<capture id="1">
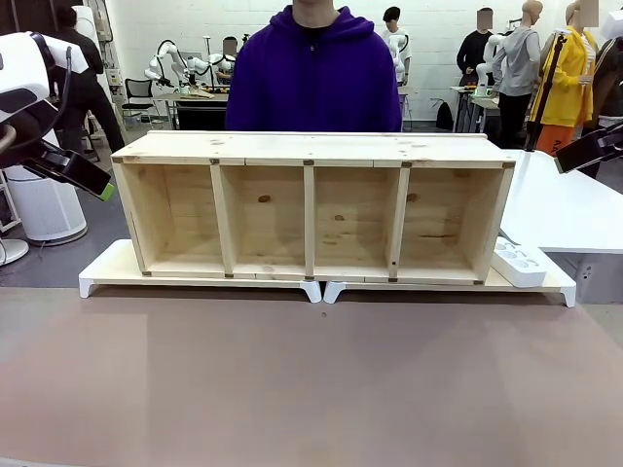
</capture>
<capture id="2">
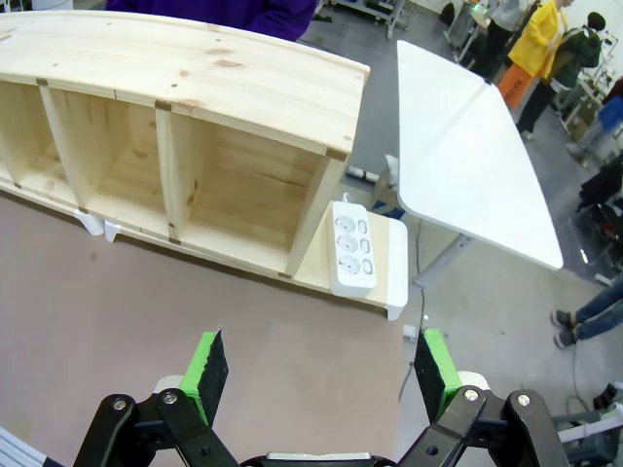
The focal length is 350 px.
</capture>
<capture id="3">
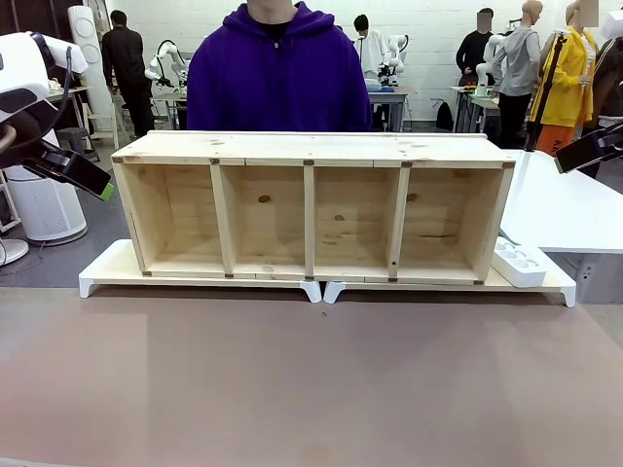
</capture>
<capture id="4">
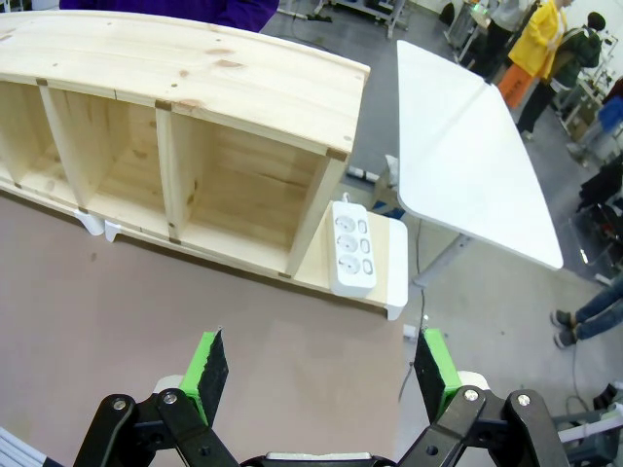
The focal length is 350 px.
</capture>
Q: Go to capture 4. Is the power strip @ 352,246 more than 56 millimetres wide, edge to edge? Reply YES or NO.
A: YES
